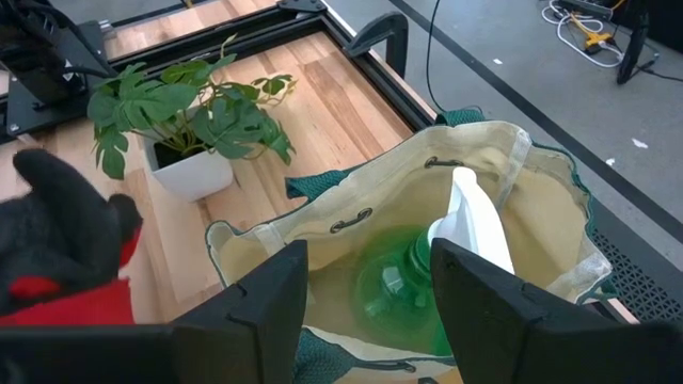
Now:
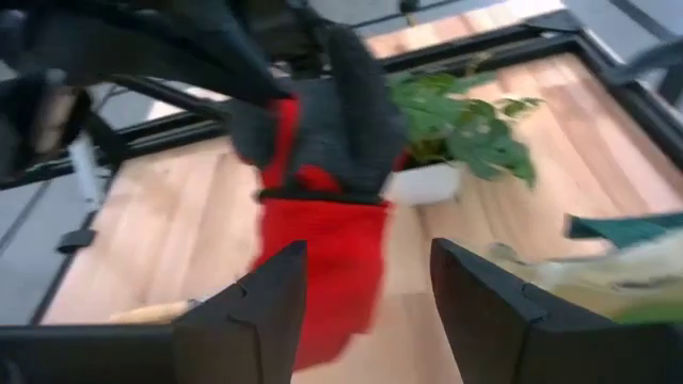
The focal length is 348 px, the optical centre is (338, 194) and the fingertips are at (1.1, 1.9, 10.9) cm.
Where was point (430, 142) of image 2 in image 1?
[187, 134]
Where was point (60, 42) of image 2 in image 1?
out of view
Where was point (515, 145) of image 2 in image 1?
[265, 121]
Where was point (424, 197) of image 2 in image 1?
[204, 188]
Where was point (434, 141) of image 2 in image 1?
[190, 132]
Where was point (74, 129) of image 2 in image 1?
out of view
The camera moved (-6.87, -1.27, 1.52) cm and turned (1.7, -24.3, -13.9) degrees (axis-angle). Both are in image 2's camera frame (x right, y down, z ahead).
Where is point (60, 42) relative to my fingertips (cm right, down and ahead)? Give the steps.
Same point in image 1: out of view, so can't triangulate
Depth ≈ 12.2 cm
Right of the camera ≈ -9.9 cm
Down from the camera ≈ -5.4 cm
Offset = (right, down, depth) - fingertips = (-9.9, -5.4, 12.2) - (1.1, 1.9, 10.9) = (-11.0, -7.3, 1.3) cm
Would the fingertips close on that exact spot? no
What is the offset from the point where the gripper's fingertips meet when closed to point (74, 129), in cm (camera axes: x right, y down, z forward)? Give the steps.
Same point in image 1: out of view, so can't triangulate
Depth ≈ 17.5 cm
Right of the camera ≈ -13.5 cm
Down from the camera ≈ -3.3 cm
Offset = (right, down, depth) - fingertips = (-13.5, -3.3, 17.5) - (1.1, 1.9, 10.9) = (-14.6, -5.2, 6.6) cm
Would the fingertips close on that exact spot? no
